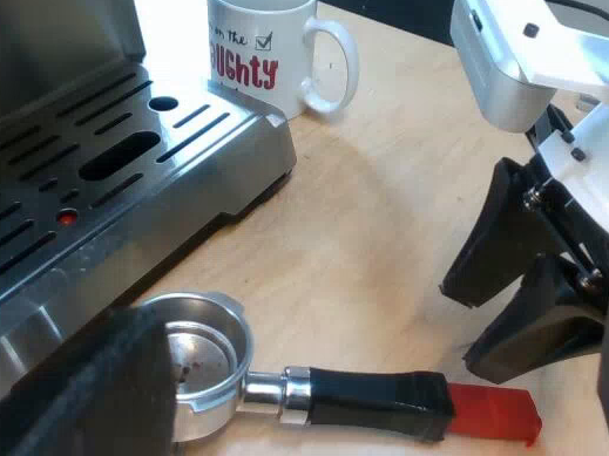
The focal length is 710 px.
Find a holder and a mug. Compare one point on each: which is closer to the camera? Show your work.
Holder: pixel (205, 356), depth ~ 32.6 cm
Mug: pixel (265, 35), depth ~ 50.6 cm
Comparison: 32.6 < 50.6
Closer: holder
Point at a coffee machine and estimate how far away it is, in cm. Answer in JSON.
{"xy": [88, 162], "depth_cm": 40.7}
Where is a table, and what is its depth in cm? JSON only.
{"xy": [383, 198], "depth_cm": 49.9}
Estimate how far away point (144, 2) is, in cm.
69.3
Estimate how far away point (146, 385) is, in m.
0.107
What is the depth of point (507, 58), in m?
0.247
